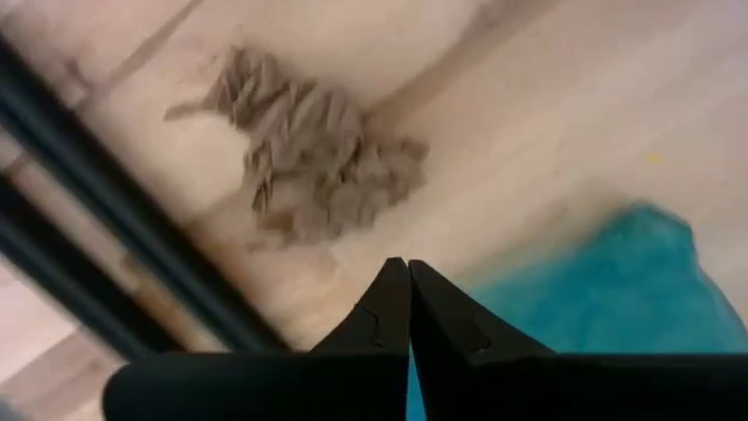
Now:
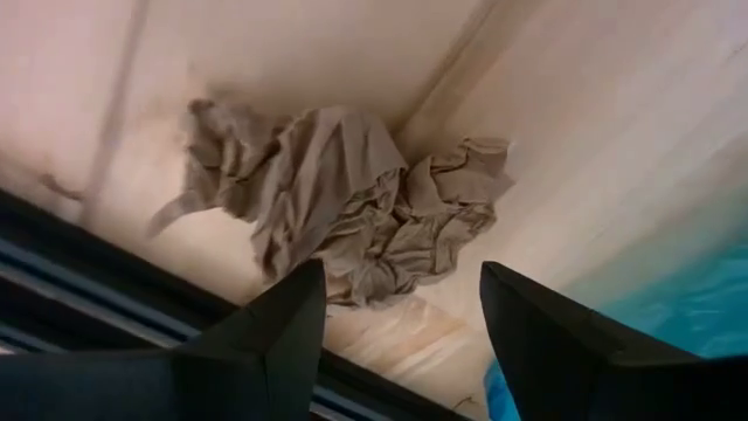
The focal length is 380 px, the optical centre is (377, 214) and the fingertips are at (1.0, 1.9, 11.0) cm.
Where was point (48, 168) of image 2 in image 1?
[78, 55]
